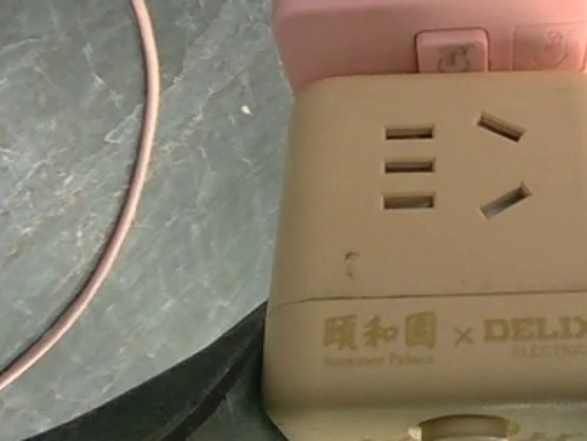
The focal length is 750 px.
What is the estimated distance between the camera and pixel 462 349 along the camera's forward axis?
0.325 feet

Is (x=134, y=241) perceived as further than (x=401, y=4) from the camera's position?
Yes

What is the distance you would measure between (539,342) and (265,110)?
0.19 metres

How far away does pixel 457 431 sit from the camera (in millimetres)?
105

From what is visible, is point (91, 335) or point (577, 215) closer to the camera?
point (577, 215)

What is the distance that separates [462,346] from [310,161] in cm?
3.7

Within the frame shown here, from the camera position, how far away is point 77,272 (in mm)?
239

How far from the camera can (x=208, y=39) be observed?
0.23 meters

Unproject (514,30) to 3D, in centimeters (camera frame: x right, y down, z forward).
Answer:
(3.6, -3.1, 11.8)

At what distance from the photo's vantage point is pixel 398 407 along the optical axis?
101mm

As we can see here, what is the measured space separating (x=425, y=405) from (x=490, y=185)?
0.109 feet

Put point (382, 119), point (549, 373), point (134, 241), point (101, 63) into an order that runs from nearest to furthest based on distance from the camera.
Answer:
1. point (549, 373)
2. point (382, 119)
3. point (101, 63)
4. point (134, 241)

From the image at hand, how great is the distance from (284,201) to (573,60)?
2.11 inches

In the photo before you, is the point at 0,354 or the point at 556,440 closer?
the point at 556,440

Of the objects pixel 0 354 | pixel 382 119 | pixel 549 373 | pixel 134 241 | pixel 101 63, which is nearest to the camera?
pixel 549 373

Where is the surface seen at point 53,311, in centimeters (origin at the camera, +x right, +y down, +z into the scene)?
(-6.7, 2.6, 24.0)

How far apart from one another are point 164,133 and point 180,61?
2.4 cm

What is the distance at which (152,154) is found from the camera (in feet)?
0.78

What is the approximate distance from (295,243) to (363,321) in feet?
0.05

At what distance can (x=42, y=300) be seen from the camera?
9.19 inches

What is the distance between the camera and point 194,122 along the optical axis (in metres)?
0.25

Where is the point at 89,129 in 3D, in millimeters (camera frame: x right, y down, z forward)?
(-51, -24, 212)

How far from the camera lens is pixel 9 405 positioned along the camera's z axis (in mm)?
246
